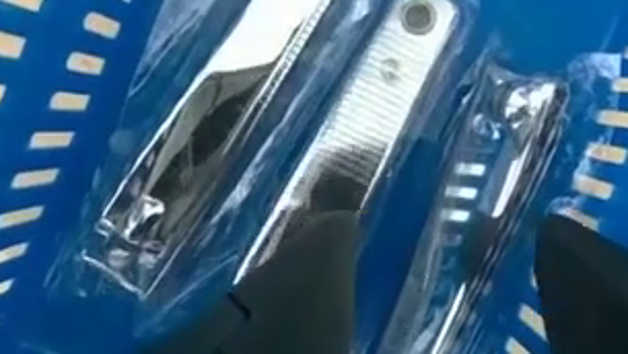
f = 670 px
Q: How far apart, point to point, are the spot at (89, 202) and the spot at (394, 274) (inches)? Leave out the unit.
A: 2.3
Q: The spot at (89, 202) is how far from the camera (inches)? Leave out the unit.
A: 5.1
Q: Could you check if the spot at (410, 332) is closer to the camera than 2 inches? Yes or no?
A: no
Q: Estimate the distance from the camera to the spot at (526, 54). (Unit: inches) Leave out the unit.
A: 5.1
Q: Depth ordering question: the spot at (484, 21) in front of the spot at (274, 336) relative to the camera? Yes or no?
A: no
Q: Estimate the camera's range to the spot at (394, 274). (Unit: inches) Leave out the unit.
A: 5.1
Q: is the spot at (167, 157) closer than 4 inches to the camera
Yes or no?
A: no
